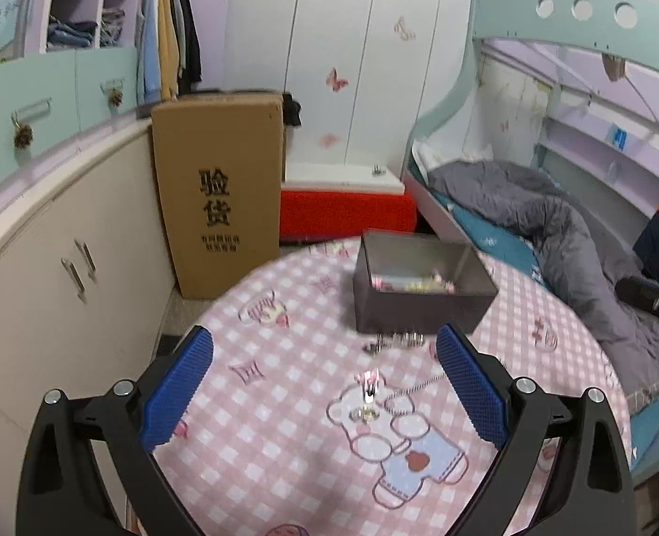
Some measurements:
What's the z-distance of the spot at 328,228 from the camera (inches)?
Maybe 58.9 in.
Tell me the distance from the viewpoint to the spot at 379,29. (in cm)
Around 113.9 cm.
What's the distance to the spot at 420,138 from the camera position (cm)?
Maybe 155.4 cm.
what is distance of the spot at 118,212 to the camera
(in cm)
That's 63.4 cm.
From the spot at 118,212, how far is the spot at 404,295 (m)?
They're about 0.774 m apart.
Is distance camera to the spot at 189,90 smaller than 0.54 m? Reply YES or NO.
NO
